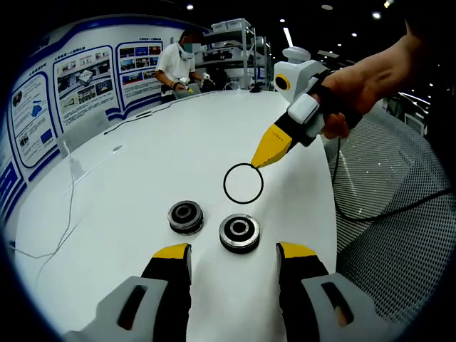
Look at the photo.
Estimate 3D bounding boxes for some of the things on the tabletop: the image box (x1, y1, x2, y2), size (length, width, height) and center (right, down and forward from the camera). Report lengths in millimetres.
1. metal bearing: [167, 201, 203, 234]; [41, 37, 22]; [-50, 59, 169] mm

